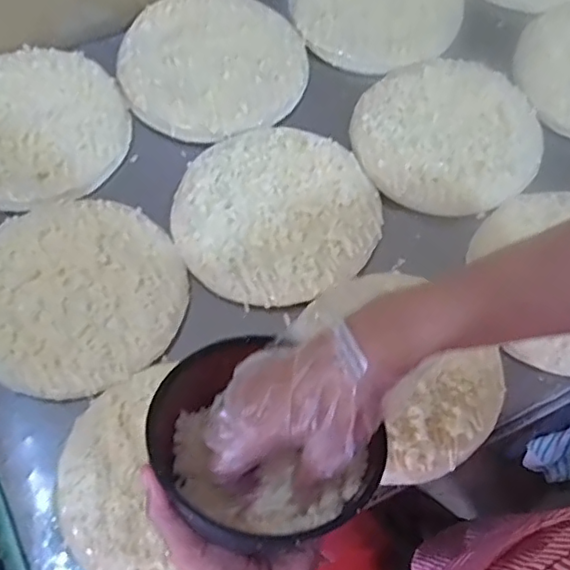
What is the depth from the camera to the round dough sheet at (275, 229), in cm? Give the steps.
Opposite edges: (169, 216), (382, 216)
Real span across the view ≈ 21.2 cm
Span in the image = 382 − 169 = 213 px
Focal length ≈ 600 px
Distance = focal length × real span ÷ span in the image = 600 × 21.2 ÷ 213 = 59.7 cm
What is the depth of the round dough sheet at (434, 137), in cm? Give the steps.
Opposite edges: (348, 137), (544, 138)
Real span across the view ≈ 20.8 cm
Span in the image = √((544 − 348)² + (138 − 137)²) = 196 px
Distance = focal length × real span ÷ span in the image = 600 × 20.8 ÷ 196 = 63.7 cm
